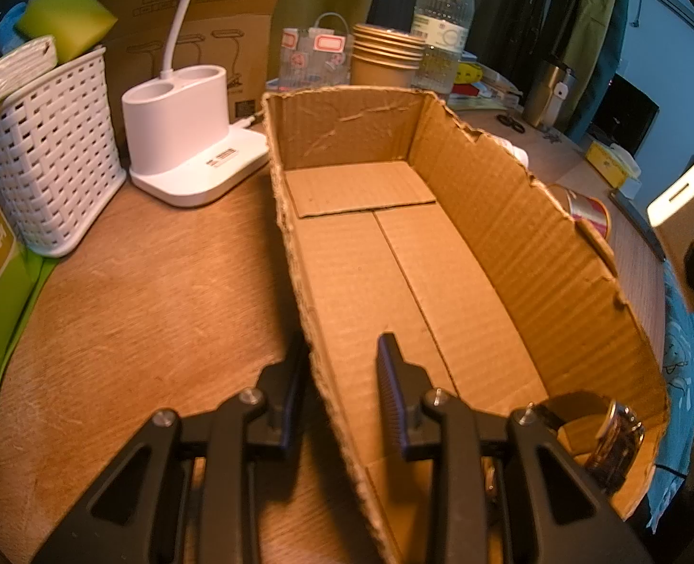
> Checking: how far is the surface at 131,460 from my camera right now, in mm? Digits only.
47
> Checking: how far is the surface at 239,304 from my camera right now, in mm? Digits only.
136
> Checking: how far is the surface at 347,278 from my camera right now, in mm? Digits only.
156
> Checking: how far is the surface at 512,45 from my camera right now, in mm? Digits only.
719
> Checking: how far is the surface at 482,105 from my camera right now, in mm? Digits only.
426
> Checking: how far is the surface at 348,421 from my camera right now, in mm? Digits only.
112
